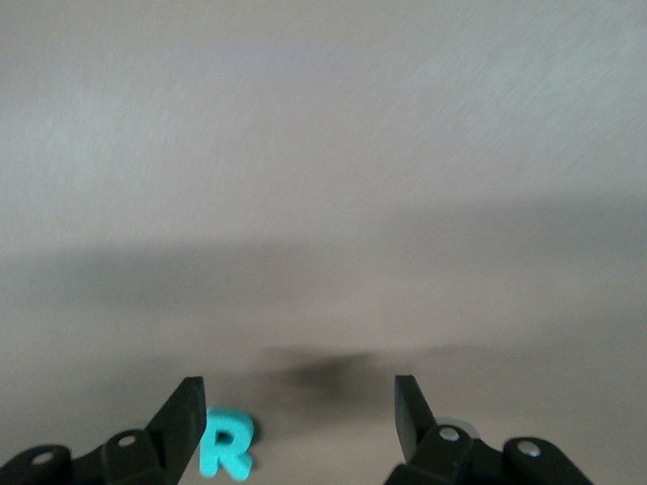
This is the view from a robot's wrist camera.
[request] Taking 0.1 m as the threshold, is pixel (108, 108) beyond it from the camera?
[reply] Yes.
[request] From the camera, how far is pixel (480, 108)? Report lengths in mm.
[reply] Maybe 169 mm.
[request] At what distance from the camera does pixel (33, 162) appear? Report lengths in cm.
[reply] Close to 19 cm.
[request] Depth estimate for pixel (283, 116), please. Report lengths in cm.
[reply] Roughly 17 cm.
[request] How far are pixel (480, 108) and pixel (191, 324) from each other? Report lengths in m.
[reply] Estimated: 0.17 m.
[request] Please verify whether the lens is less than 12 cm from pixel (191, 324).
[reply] No.
